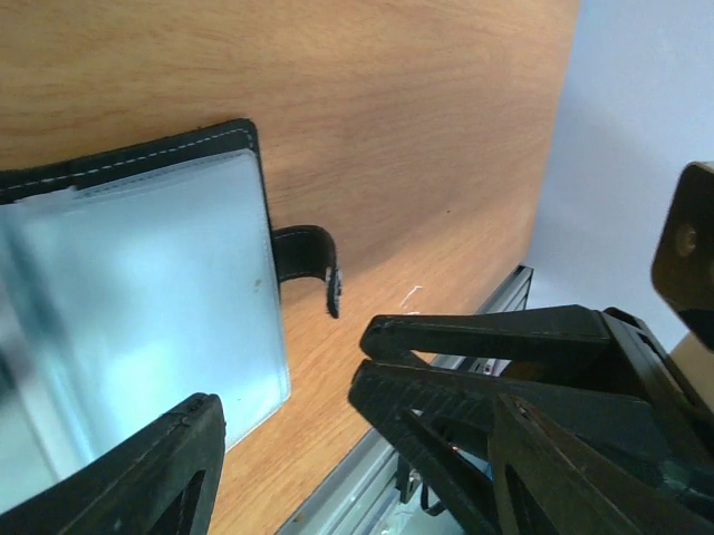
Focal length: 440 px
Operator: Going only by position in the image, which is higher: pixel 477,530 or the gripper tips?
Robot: the gripper tips
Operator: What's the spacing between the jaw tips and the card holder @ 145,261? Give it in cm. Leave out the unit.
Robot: 6.2
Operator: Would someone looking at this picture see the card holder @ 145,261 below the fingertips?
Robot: no
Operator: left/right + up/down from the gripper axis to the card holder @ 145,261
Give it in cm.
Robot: left by 5.1, up by 2.7
